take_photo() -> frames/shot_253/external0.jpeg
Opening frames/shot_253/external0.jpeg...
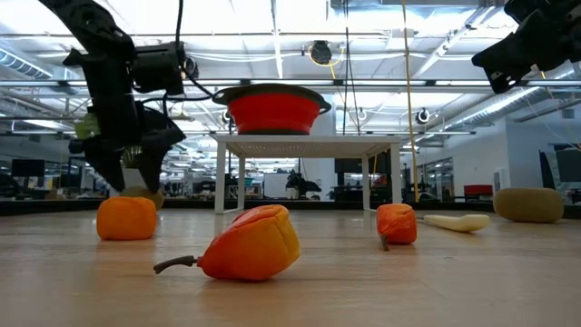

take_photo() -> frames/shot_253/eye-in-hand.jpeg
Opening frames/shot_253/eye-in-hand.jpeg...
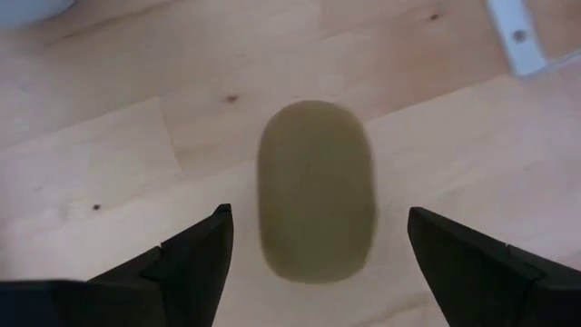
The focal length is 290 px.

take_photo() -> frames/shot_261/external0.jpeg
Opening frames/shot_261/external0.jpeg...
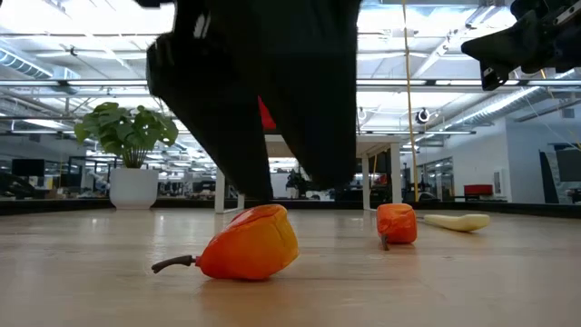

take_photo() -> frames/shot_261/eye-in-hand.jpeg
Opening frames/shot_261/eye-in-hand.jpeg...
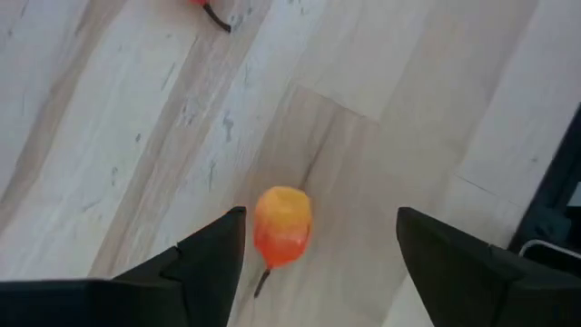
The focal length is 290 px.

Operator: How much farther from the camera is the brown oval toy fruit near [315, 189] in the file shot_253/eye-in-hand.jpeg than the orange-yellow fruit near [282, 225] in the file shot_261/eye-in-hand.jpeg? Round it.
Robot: 3 cm
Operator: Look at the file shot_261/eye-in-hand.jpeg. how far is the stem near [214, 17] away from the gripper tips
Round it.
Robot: 10 cm
